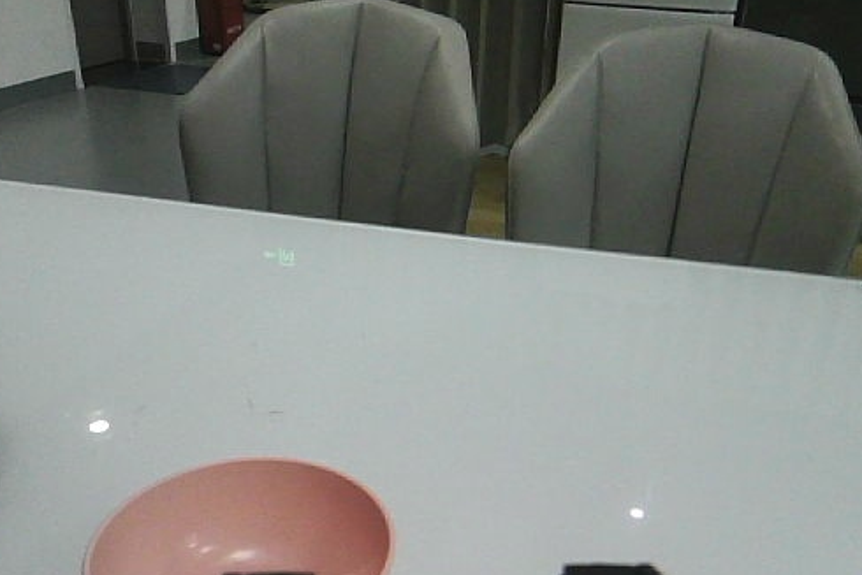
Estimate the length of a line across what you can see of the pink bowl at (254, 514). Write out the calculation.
Physical size ≈ 13.5 cm
Edges: (83, 571), (390, 554)
Size in pixels = sqrt((390 - 83)^2 + (571 - 554)^2) = 307 px
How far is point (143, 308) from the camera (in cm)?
74.3
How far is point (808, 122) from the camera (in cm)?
114.2
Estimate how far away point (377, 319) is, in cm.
73.6
